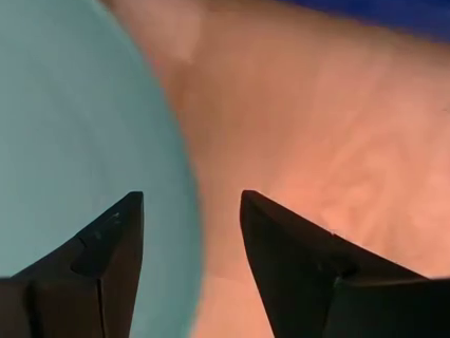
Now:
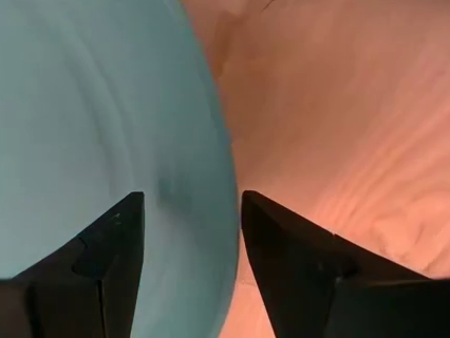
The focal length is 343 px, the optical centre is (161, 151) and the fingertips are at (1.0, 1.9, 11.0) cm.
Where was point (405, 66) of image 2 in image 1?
[310, 91]
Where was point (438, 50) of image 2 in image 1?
[330, 80]
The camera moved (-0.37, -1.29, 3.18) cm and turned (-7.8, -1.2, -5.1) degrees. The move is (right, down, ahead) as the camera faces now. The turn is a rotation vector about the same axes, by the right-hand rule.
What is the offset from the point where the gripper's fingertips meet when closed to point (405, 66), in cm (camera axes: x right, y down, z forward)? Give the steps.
Match in image 1: (310, 91)
Lens distortion: small
Corrected for the turn = (310, 91) rotated by (7.8, 1.2, 5.1) degrees = (331, 55)
Parallax in x = 331 − 405 = -74 px
Pixels from centre = 331 − 161 = 170 px
Depth = (focal length × move right − pixels from centre × move ahead) ÷ parallax = (343 × (-0.37) − 170 × 3.18) ÷ (-74) = (-126.91 − 540.6) ÷ (-74) = -667.51 ÷ (-74) = 9.0 cm
Right of the camera = (x − centre x) × depth ÷ focal length = (405 − 161) × 9.0 ÷ 343 = 6.4 cm
Down from the camera = (y − centre y) × depth ÷ focal length = (66 − 151) × 9.0 ÷ 343 = -2.2 cm
From the fingertips = (right, down, depth) − fingertips = (6.4, -2.2, 9.0) − (1.0, 1.9, 11.0) = (5.4, -4.1, -2.0) cm
Between the fingers? no
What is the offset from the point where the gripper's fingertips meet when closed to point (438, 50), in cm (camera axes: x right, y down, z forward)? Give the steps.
Match in image 1: (330, 80)
Lens distortion: small
Corrected for the turn = (330, 80) rotated by (7.8, 1.2, 5.1) degrees = (353, 45)
Parallax in x = 353 − 438 = -85 px
Pixels from centre = 353 − 161 = 192 px
Depth = (focal length × move right − pixels from centre × move ahead) ÷ parallax = (343 × (-0.37) − 192 × 3.18) ÷ (-85) = (-126.91 − 610.56) ÷ (-85) = -737.47 ÷ (-85) = 8.7 cm
Right of the camera = (x − centre x) × depth ÷ focal length = (438 − 161) × 8.7 ÷ 343 = 7.0 cm
Down from the camera = (y − centre y) × depth ÷ focal length = (50 − 151) × 8.7 ÷ 343 = -2.6 cm
From the fingertips = (right, down, depth) − fingertips = (7.0, -2.6, 8.7) − (1.0, 1.9, 11.0) = (6.0, -4.5, -2.3) cm
Between the fingers? no
